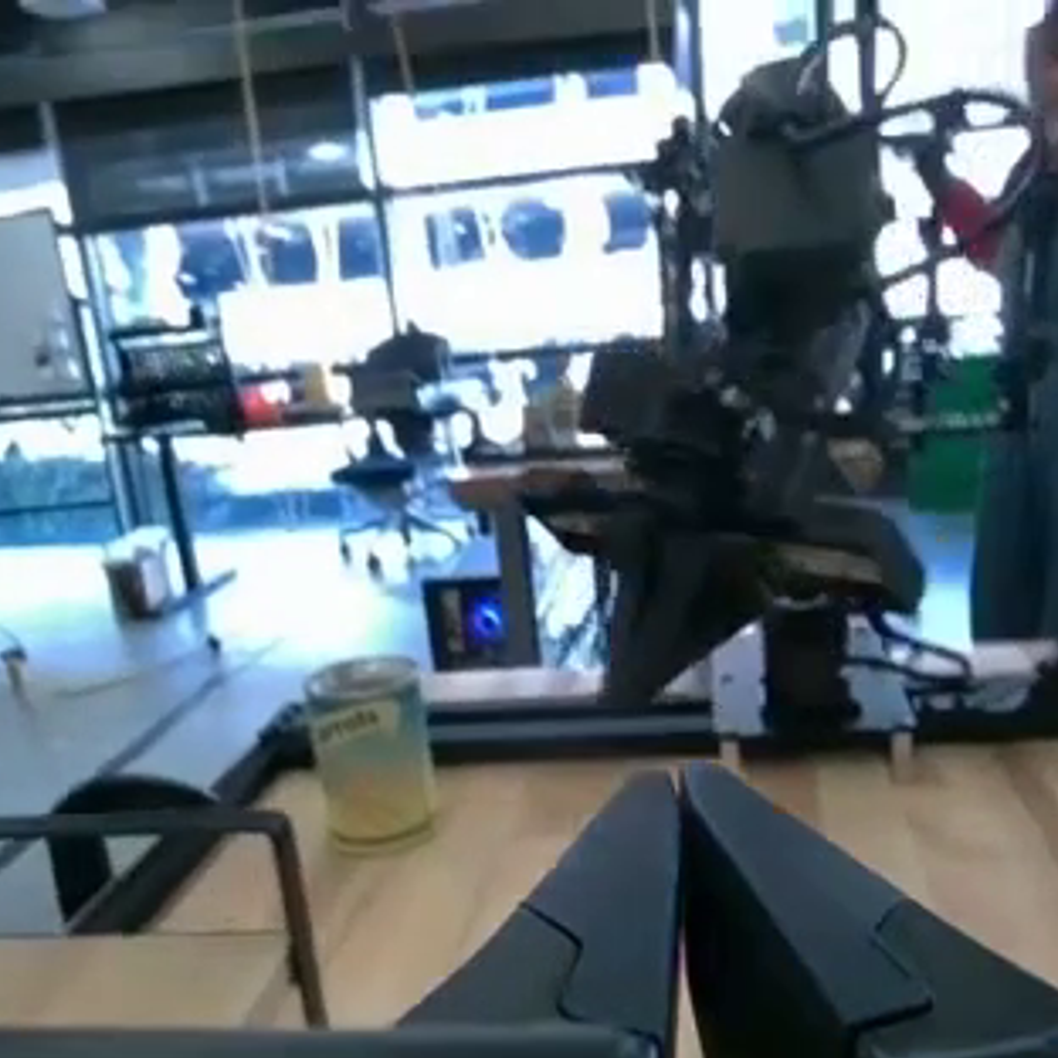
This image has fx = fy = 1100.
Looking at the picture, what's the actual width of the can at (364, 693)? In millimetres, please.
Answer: 63 mm
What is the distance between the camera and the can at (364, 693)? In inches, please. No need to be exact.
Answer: 24 in
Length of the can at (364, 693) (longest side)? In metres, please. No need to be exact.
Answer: 0.11 m
